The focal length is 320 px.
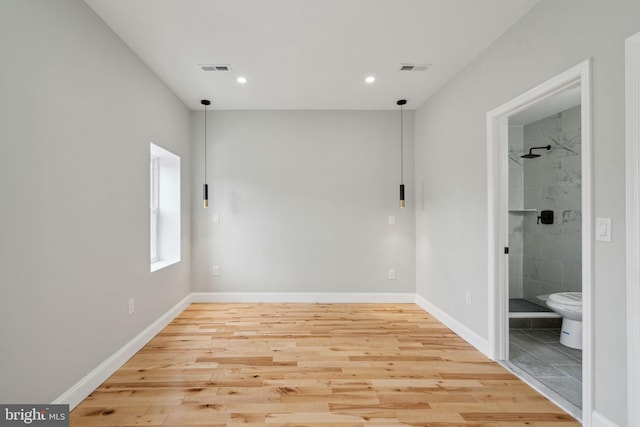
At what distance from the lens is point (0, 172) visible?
59.8 inches

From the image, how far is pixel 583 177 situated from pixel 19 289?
3.10 metres

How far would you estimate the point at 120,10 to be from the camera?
223 cm

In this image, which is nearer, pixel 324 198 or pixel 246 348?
pixel 246 348

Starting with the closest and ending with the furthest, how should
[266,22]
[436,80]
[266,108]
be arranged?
[266,22], [436,80], [266,108]

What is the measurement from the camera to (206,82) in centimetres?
342

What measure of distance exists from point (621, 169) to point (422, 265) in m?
2.76

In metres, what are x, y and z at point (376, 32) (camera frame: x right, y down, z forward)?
(0.45, -1.43, 2.49)

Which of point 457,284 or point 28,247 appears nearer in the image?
point 28,247

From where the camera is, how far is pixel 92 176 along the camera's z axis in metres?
2.23

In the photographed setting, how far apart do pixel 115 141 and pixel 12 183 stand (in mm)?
1026

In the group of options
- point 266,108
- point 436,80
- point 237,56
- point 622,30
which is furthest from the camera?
point 266,108

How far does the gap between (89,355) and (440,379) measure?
2.52 metres

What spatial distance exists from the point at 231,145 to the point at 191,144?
0.54 metres

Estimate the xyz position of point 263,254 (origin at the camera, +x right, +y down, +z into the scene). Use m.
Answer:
(-0.78, 0.57, 4.36)

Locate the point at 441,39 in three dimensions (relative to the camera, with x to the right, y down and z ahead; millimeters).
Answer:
(1000, -1431, 2598)

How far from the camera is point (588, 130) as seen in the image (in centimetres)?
175

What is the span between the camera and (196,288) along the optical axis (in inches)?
171

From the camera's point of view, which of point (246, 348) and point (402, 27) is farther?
point (246, 348)

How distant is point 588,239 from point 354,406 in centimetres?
170

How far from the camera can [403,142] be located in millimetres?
4402

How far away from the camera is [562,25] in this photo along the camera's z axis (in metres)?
1.95

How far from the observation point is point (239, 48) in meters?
2.72
